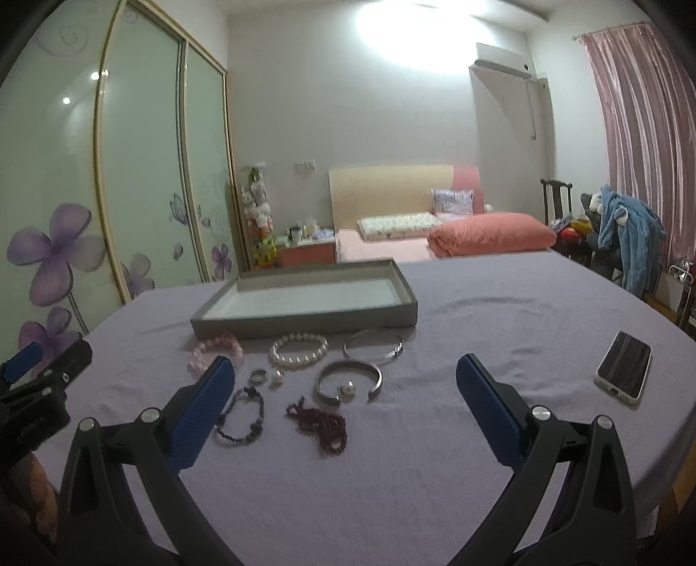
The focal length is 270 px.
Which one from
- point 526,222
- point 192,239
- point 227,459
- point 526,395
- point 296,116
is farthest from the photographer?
point 296,116

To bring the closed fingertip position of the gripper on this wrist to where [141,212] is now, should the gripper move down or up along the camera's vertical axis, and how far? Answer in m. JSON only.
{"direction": "up", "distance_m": 0.376}

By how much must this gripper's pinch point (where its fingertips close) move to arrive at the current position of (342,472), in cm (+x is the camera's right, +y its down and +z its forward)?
(-0.5, 10.2, 3.2)

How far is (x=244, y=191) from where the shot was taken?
2.019 m

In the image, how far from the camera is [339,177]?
2.161m

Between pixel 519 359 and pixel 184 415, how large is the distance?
0.302m

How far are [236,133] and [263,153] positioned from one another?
34.0cm

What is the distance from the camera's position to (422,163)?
218.4 centimetres

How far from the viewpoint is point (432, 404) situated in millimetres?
214

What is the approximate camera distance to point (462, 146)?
213.0 centimetres

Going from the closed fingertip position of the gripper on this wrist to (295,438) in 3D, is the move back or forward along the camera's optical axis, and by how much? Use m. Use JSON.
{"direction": "forward", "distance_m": 0.065}

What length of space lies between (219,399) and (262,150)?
2.433 m

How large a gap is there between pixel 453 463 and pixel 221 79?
9.018ft

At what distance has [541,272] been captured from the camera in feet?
1.493

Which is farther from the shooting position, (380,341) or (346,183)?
(346,183)

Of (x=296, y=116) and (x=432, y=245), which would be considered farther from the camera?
(x=296, y=116)

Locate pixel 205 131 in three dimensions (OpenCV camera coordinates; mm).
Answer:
(-1046, -1129, 1535)

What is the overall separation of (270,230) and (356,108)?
1.325m

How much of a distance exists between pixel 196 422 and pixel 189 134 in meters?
1.886

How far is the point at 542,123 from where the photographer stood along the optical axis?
6.583 ft

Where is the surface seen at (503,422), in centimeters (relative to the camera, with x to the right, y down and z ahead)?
(4.8, 4.2, 6.4)

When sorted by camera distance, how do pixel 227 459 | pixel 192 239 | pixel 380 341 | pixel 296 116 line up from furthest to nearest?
1. pixel 296 116
2. pixel 192 239
3. pixel 380 341
4. pixel 227 459

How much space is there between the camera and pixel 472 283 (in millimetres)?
446

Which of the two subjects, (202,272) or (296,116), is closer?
(202,272)

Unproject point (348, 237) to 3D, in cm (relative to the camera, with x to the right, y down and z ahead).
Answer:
(0.8, -36.9, 209.2)

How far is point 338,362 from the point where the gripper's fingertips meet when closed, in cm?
15.8

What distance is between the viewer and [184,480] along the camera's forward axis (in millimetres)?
143
